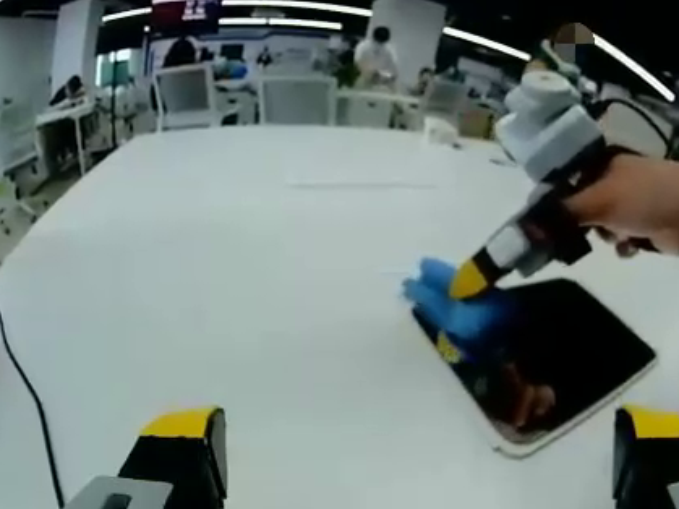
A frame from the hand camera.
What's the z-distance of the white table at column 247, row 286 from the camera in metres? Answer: approximately 0.315 metres
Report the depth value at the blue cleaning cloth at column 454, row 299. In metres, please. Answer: approximately 0.281 metres
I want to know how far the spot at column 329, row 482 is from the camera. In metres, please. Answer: approximately 0.160 metres
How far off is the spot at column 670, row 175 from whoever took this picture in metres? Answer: approximately 0.131 metres
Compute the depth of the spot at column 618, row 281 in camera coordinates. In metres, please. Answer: approximately 0.364 metres
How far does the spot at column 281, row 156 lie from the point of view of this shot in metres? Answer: approximately 0.726 metres
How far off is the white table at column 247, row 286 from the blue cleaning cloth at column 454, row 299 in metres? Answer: approximately 0.188 metres
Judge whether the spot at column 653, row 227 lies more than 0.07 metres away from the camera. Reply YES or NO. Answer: YES
